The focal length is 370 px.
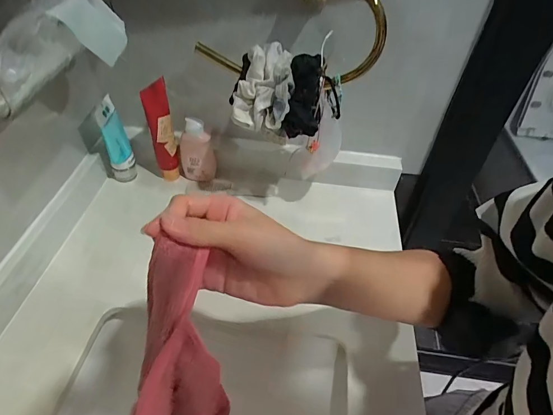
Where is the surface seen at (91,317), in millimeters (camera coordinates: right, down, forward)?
(-227, 135, 450)

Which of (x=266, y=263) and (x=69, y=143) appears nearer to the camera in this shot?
(x=266, y=263)

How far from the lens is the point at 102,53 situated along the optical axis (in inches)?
15.56

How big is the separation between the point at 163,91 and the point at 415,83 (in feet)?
1.229

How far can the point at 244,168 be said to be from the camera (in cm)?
62.2

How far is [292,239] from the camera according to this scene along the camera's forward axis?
257mm

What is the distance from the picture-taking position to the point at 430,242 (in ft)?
2.235

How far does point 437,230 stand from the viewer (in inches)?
26.53

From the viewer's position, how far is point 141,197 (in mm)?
604

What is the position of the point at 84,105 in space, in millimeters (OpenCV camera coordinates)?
(-291, -154, 559)

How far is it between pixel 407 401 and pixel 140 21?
1.932 ft

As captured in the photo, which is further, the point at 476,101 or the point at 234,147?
the point at 234,147

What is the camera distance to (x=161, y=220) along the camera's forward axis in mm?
229

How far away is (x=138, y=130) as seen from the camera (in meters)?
0.627

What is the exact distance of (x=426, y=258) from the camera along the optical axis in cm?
32.5

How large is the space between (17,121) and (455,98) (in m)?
0.558

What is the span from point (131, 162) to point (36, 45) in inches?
11.00

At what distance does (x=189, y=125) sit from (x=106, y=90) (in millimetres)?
146

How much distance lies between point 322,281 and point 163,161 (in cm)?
41.1

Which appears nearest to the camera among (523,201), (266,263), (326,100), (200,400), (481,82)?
(266,263)

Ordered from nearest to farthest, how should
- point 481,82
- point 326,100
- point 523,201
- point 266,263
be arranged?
point 266,263 → point 523,201 → point 326,100 → point 481,82

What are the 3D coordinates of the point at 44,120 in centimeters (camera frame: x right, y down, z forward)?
(-30.4, -11.4, 48.3)

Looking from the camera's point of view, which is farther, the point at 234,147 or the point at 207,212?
the point at 234,147
